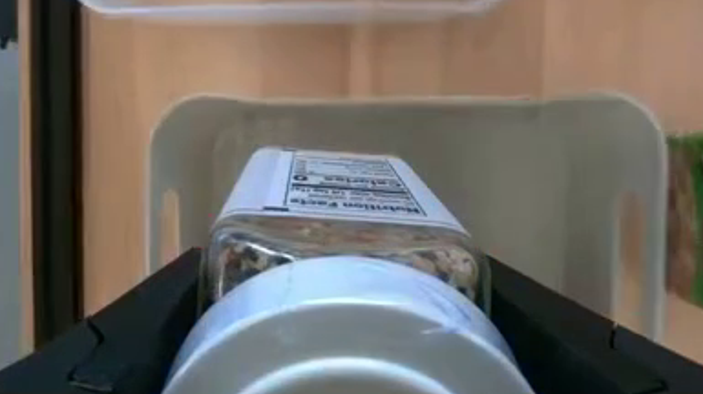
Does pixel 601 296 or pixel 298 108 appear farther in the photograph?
pixel 298 108

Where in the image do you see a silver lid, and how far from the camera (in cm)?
(344, 340), 6.4 cm

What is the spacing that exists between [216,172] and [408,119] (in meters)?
0.102

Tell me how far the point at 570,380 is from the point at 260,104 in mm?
232

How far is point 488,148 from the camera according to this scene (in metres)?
0.304

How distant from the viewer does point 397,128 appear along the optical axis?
30.3cm

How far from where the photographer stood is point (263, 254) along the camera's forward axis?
0.267 ft

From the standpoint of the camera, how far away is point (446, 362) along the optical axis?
65 mm

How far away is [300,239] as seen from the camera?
0.273ft

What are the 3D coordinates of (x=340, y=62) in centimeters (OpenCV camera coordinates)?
(-0.6, -6.9, 30.3)

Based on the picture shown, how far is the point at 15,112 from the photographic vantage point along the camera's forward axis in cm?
113.1

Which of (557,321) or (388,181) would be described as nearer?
(557,321)

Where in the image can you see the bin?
[632, 210]

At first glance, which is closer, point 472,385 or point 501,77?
point 472,385

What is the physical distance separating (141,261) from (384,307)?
0.275m

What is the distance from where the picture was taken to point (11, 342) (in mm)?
1180

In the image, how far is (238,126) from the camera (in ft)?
0.979

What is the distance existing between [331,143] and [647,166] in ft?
0.455

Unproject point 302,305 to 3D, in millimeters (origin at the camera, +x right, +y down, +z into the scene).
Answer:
(-5, 12, 64)
